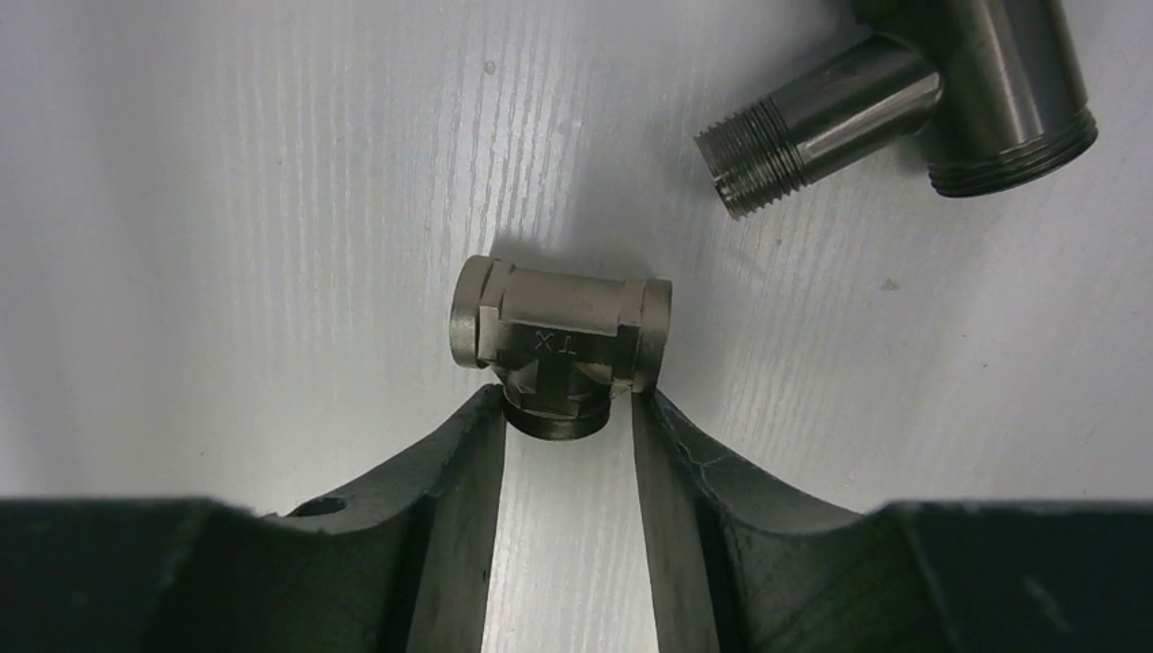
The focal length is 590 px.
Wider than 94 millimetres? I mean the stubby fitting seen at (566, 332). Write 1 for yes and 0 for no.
0
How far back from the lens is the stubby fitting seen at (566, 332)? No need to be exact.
12 centimetres
